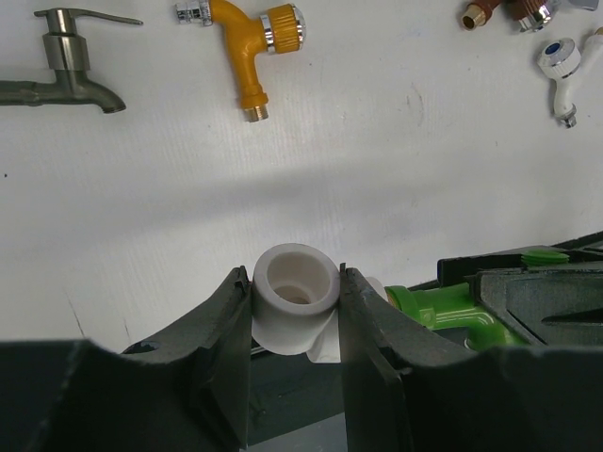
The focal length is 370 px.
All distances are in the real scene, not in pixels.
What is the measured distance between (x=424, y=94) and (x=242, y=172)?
0.221 meters

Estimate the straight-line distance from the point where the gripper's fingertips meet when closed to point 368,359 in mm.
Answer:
73

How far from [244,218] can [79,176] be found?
157 millimetres

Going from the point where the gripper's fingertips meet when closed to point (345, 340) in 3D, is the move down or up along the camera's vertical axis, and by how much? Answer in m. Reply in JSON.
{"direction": "down", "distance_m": 0.018}

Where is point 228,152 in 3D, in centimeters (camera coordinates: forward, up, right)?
(36.6, 7.9, -7.4)

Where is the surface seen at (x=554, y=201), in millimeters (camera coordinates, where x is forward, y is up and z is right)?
(523, 43, 359)

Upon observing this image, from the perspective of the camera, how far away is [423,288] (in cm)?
49.6

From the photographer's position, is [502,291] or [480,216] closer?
[502,291]

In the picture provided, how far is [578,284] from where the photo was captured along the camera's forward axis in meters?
0.163

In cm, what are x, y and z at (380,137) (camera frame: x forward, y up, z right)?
(41.1, 10.5, 8.5)

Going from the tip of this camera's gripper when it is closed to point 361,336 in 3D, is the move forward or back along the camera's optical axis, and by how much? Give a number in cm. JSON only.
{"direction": "back", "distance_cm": 6.0}

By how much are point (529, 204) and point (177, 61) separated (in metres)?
0.477

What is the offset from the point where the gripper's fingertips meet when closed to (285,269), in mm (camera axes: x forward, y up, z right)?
(1, 2, -5)

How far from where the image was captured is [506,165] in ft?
1.564

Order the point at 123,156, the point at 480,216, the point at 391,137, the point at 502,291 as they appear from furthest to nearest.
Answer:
the point at 480,216
the point at 391,137
the point at 123,156
the point at 502,291

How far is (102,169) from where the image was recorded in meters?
0.336

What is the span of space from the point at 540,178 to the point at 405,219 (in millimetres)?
213

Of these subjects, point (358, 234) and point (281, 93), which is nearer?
point (281, 93)

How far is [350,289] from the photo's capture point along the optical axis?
0.115 meters

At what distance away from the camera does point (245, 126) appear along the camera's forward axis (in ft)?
1.192

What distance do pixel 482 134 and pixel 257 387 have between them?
416 millimetres

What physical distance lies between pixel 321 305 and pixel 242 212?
0.270 metres

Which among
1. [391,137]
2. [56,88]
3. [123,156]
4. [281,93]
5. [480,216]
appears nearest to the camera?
[56,88]

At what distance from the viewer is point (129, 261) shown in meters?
0.367

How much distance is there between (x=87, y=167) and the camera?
0.331m

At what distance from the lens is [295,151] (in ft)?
1.267

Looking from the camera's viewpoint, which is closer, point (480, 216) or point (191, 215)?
point (191, 215)
